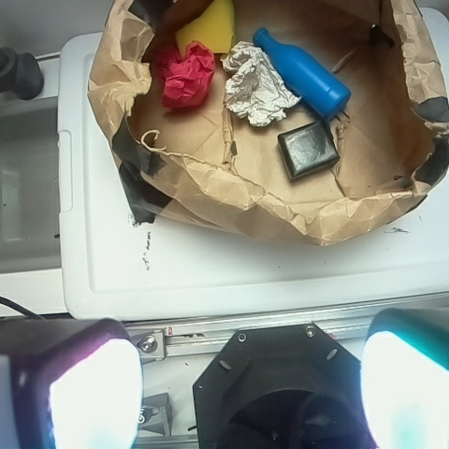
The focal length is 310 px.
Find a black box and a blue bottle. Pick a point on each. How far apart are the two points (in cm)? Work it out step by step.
Black box: pixel (308, 149), depth ≈ 27.9 cm
Blue bottle: pixel (300, 72), depth ≈ 27.8 cm
Offset in the image plane ≈ 7.1 cm
Depth offset = 27.9 - 27.8 = 0.1 cm
Total distance = √(offset in the image plane² + depth offset²) = √(7.1² + 0.1²) = 7.1 cm
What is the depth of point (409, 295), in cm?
28.6
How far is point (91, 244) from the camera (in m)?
0.293
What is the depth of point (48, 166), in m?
0.319
